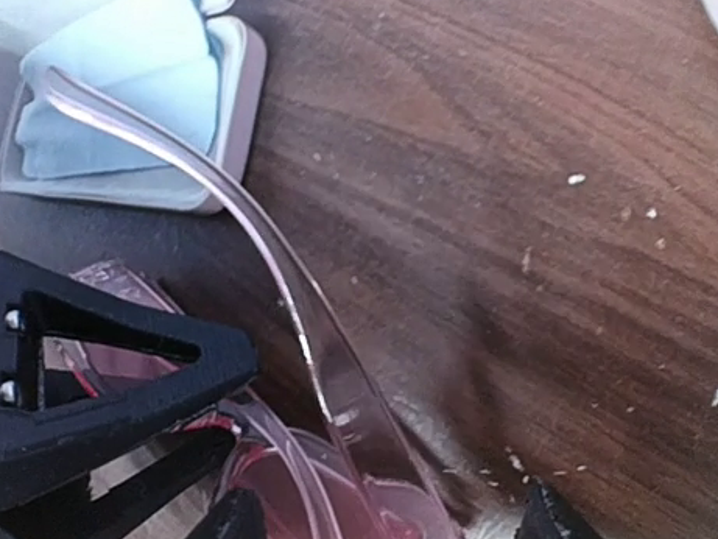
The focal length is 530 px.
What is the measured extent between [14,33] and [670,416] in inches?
11.72

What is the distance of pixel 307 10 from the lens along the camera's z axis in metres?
0.168

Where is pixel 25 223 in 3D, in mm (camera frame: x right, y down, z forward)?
(-173, -21, 236)

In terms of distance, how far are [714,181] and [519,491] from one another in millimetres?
94

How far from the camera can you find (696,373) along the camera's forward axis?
0.110 metres

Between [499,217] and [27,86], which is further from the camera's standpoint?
[27,86]

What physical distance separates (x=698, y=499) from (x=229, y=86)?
0.184 m

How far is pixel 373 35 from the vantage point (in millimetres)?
155

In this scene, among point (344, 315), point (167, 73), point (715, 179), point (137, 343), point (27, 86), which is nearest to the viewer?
point (715, 179)

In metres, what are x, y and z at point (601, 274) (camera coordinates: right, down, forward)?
(0.060, 0.002, 0.122)

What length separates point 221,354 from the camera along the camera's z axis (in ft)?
0.431

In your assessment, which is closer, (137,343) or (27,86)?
(137,343)

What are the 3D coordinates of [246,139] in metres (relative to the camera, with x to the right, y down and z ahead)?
(-0.037, -0.042, 0.168)

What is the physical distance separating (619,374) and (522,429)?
0.028m

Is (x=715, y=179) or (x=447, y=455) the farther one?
(x=447, y=455)

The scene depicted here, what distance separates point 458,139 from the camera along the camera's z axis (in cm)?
14.1

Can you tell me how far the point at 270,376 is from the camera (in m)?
0.162

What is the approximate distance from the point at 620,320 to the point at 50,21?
0.246m

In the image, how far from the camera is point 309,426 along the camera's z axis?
6.11 inches

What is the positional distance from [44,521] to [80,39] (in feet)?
0.600

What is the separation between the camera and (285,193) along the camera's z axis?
6.47 inches

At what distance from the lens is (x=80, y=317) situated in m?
0.127

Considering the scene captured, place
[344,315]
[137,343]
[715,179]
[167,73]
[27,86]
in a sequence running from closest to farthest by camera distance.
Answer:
[715,179], [137,343], [344,315], [167,73], [27,86]
